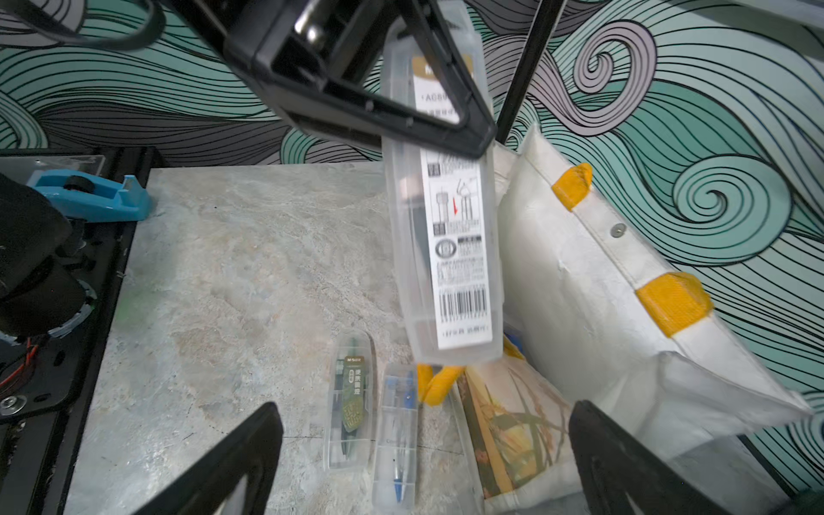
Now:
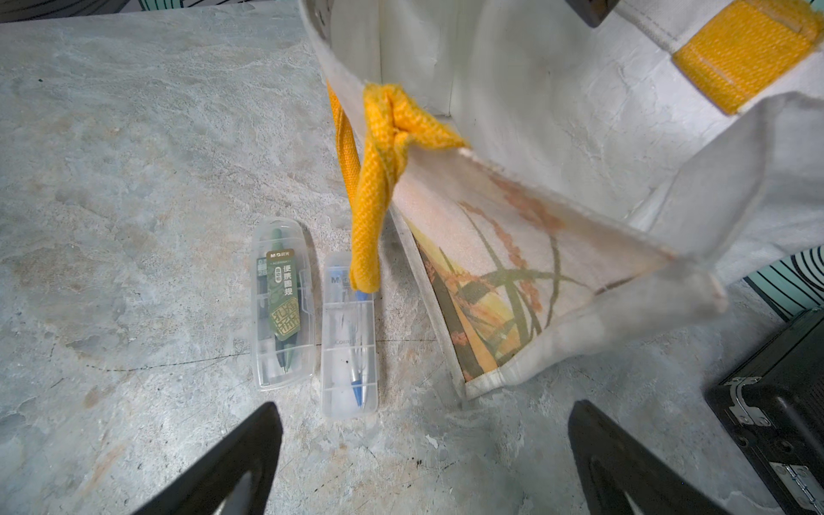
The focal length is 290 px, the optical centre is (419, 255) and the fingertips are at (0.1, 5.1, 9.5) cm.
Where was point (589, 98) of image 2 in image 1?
[585, 297]
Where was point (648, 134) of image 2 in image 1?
[622, 334]
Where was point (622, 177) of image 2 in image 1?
[609, 353]
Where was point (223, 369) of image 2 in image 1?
[299, 448]
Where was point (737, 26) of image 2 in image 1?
[667, 287]
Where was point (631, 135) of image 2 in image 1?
[612, 330]
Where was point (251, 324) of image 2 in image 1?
[325, 413]
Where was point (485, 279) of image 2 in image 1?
[515, 416]
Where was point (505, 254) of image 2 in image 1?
[532, 405]
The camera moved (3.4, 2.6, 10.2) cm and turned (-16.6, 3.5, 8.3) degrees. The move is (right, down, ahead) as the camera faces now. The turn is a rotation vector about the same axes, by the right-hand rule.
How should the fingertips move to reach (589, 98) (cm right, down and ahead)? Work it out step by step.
In image 1: (585, 297)
Lens distortion: small, but non-square pixels can throw off triangulation
Depth by eye ≈ 18.3 cm
Right of the camera ≈ 10.7 cm
Down from the camera ≈ -9.2 cm
From the fingertips = (right, down, depth) − fingertips = (10.7, -9.2, 18.3) − (0.1, 5.1, 9.5) = (10.6, -14.3, 8.8) cm
Would closing now pinch that exact spot? no
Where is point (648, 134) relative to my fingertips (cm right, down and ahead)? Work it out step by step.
In image 1: (622, 334)
Lens distortion: small, but non-square pixels can throw off triangulation
Depth by eye ≈ 15.8 cm
Right of the camera ≈ 12.5 cm
Down from the camera ≈ -6.1 cm
From the fingertips = (right, down, depth) − fingertips = (12.5, -6.1, 15.8) − (0.1, 5.1, 9.5) = (12.4, -11.2, 6.3) cm
Would closing now pinch that exact spot? no
